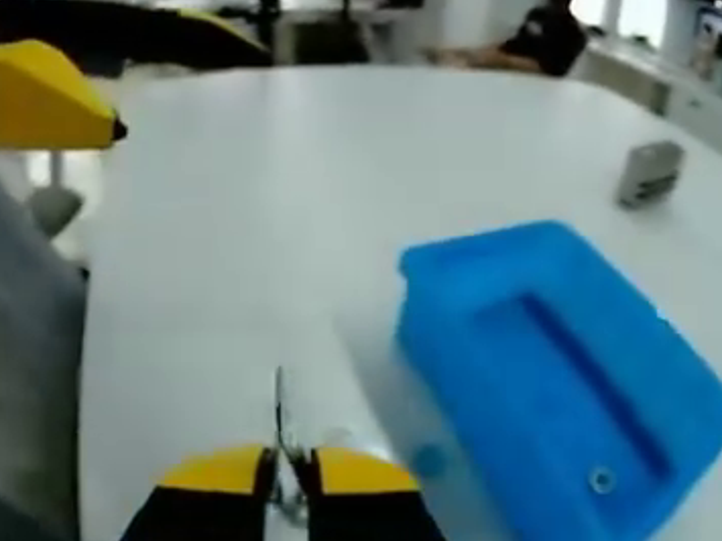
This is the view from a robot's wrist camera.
<question>Who is nearer to the camera, the smooth white table at x=238, y=222 or the spot at x=619, y=222?</question>
<answer>smooth white table at x=238, y=222</answer>
<question>Please tell me whether the spot at x=354, y=1 or the spot at x=417, y=202 is farther from the camera.</question>
<answer>spot at x=354, y=1</answer>
<question>What's the z-distance of the spot at x=525, y=112 from the camera (meters)? Number only.</question>
<answer>0.625</answer>
<question>Out of the spot at x=588, y=324 and the spot at x=263, y=434, which is closer in?</question>
<answer>spot at x=263, y=434</answer>
<question>I want to know how far the spot at x=263, y=434 is from the smooth white table at x=238, y=222. Answer in meters. Number only.</question>
<answer>0.172</answer>
